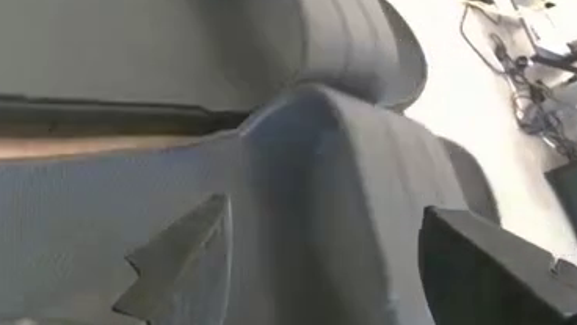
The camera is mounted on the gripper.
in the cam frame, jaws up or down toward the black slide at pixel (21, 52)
Up
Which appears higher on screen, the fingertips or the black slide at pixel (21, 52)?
The black slide at pixel (21, 52)
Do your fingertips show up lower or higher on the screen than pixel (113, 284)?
Higher
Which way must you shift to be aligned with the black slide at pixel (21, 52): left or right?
Left
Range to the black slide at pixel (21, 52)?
13.4 cm
